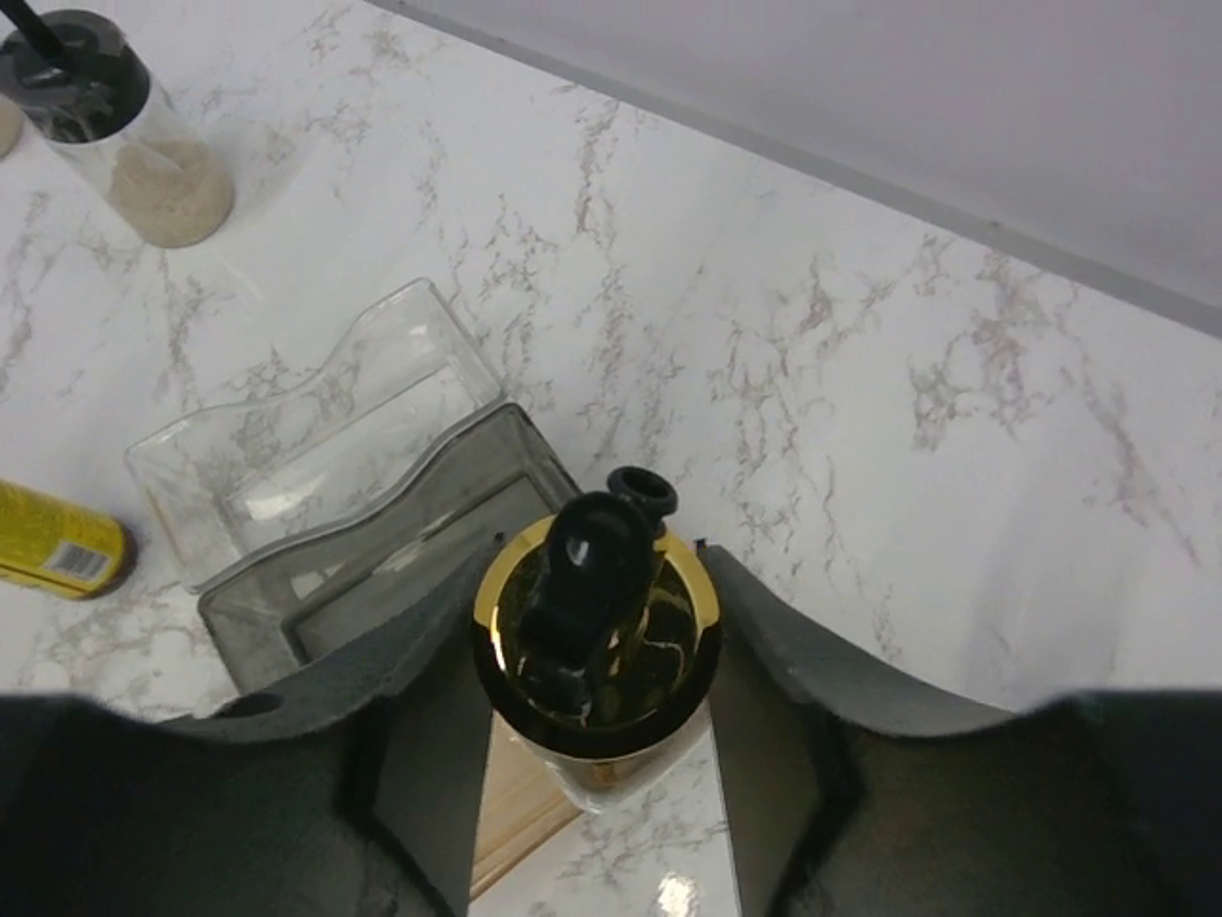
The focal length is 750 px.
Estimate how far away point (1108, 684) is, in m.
0.350
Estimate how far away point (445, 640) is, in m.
0.096
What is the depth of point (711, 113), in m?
0.475
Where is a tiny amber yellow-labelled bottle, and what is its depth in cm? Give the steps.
Location: (65, 549)
Edge pixels: (45, 589), (73, 505)
Size in the image = √((73 − 45)² + (589 − 505)²) = 89 px
Actual size ≈ 4.0 cm
Distance from the camera = focal length × actual size ÷ size in the image = 750 × 4.0 ÷ 89 = 33.7 cm
